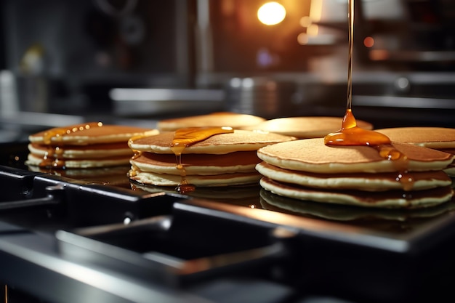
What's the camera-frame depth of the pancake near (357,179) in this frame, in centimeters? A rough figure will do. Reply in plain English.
The depth of the pancake near (357,179) is 53 centimeters.
